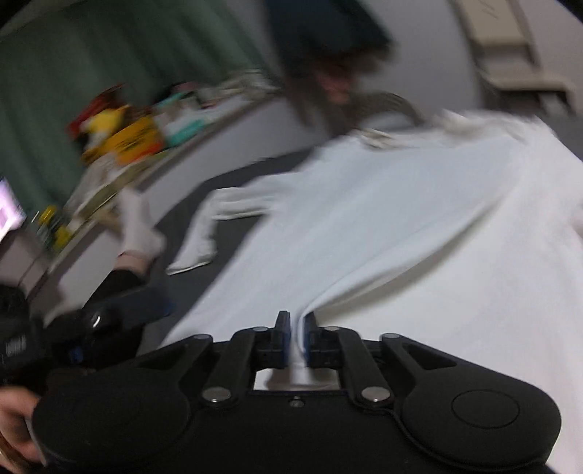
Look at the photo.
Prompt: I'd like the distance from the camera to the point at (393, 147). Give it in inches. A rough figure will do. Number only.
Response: 16

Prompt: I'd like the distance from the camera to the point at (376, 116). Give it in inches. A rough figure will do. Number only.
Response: 53

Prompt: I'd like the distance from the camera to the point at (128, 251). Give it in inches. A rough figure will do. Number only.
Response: 20

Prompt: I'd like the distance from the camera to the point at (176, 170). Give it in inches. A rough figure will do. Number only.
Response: 32

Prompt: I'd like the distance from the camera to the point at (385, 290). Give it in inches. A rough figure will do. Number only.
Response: 7

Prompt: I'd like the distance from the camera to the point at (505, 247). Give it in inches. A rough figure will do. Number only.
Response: 7

